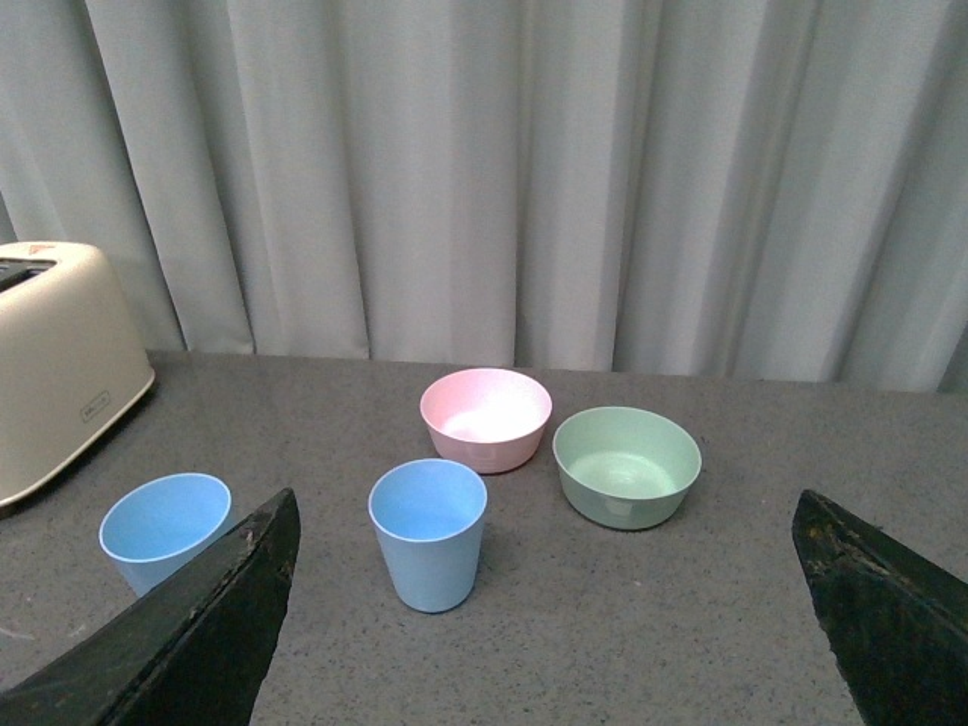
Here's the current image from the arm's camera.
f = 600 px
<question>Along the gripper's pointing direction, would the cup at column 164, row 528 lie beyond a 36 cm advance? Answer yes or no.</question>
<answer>No.</answer>
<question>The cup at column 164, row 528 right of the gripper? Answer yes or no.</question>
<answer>No.</answer>
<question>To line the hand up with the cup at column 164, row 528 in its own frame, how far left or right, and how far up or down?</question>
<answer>Left 22.2 cm, down 22.1 cm.</answer>
